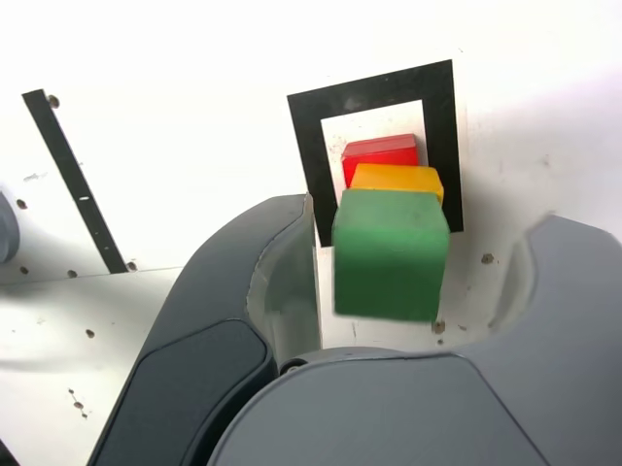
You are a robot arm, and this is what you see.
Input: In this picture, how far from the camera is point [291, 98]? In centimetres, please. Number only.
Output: 23.6
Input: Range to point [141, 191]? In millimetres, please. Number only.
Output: 284
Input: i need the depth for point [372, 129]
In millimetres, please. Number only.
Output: 234
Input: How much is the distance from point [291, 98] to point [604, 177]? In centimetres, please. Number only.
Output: 19.2
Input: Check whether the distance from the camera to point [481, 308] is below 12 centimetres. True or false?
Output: False
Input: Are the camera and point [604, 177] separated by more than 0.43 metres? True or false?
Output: False
